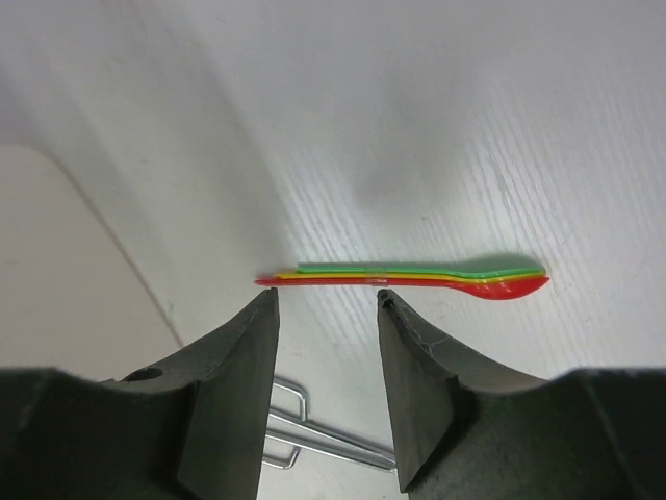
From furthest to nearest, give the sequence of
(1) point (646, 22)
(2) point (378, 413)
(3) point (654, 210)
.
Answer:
(2) point (378, 413) > (3) point (654, 210) > (1) point (646, 22)

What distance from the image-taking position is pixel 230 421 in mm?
77

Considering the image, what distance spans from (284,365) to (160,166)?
0.131m

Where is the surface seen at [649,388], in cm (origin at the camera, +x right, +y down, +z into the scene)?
(2.7, 1.2, 3.4)

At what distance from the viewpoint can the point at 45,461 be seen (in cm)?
3.3

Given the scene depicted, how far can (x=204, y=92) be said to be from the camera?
7.42 inches

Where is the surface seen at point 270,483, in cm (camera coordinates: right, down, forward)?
(-4.5, 16.7, 28.9)

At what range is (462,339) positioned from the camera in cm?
20.7

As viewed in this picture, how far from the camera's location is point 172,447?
0.185 feet

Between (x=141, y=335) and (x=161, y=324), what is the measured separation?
0.018 meters

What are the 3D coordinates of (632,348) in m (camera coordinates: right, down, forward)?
(0.141, 0.046, 0.189)

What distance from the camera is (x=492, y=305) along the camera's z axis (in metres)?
0.197

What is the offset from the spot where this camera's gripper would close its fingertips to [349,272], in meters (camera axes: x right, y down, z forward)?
(0.010, -0.006, 0.057)

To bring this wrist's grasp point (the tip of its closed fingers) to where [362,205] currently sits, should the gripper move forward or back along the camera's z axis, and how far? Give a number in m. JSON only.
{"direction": "forward", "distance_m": 0.043}

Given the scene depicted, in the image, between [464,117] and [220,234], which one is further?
[220,234]

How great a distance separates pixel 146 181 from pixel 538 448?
218 mm

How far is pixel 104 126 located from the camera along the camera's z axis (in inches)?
8.19

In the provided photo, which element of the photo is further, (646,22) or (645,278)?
(645,278)

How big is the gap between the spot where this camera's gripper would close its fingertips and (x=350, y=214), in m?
0.058

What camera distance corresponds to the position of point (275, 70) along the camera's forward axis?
6.99 inches

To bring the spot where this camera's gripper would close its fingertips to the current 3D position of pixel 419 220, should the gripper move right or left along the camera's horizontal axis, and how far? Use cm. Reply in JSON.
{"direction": "right", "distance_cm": 4.2}

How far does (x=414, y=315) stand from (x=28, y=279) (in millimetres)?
175

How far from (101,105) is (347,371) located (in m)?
0.192

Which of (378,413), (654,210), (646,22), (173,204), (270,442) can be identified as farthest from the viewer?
(270,442)

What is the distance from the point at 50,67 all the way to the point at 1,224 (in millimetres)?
83

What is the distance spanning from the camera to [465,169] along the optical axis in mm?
175

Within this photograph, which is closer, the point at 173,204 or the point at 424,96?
the point at 424,96
